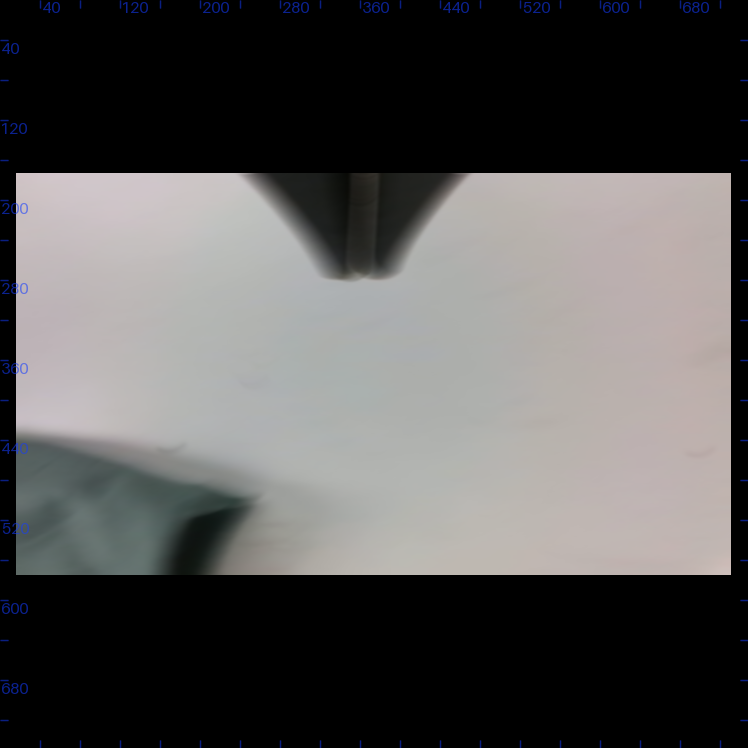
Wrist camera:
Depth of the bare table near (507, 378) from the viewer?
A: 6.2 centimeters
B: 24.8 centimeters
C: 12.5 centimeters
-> B
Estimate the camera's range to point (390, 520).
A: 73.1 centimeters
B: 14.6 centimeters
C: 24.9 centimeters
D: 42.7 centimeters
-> C
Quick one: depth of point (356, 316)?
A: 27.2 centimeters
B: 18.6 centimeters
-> A
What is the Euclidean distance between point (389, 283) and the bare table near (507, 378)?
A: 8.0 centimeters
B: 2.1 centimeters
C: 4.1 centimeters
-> A
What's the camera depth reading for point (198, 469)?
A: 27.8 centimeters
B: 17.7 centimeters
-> A
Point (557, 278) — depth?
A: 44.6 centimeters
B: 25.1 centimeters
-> B
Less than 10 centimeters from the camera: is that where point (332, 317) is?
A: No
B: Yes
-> A
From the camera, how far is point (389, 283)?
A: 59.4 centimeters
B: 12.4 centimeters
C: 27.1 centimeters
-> C
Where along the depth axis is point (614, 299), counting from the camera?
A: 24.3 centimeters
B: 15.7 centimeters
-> A
